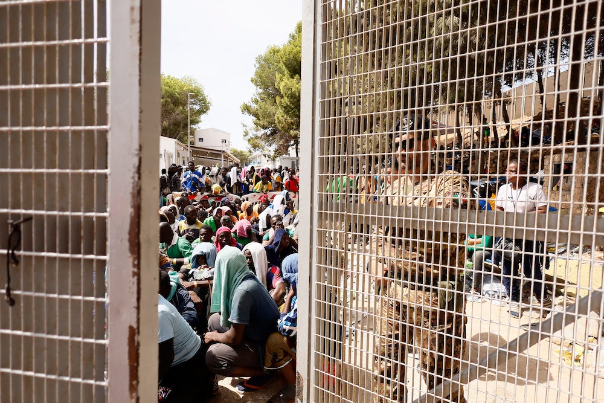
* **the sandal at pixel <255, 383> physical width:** 9 centimetres
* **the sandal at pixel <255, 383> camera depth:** 300 centimetres
